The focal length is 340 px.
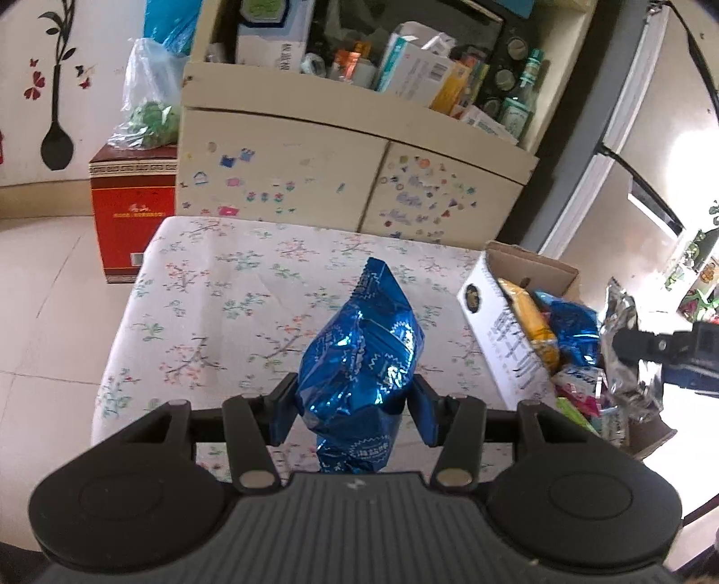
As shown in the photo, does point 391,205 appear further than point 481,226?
No

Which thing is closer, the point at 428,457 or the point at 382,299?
the point at 382,299

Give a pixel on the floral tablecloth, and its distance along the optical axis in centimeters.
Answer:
(234, 292), 31.9 centimeters

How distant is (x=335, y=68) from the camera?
35.4cm

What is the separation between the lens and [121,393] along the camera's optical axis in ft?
0.66

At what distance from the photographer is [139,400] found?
0.664 ft

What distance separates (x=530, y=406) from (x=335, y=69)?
16.99 inches

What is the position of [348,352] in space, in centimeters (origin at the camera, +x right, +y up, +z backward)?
(-0.3, -1.8, -11.8)

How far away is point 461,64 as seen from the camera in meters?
0.37

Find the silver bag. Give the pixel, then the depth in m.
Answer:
(623, 315), 0.175 m

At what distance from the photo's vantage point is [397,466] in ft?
0.75

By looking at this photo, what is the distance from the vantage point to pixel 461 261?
51.9 cm

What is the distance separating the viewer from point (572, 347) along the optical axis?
0.923 ft

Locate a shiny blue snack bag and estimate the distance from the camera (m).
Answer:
(362, 355), 0.119 m

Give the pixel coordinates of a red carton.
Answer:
(133,211)

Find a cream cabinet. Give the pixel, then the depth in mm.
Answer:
[355,180], 436 mm

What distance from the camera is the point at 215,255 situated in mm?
353

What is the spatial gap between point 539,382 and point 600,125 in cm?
48.0

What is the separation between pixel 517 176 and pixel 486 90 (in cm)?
16.0

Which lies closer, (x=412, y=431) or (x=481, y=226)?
(x=412, y=431)

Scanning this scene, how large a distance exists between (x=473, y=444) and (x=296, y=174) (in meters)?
0.41

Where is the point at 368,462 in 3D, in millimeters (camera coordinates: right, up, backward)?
(5, -65, -123)
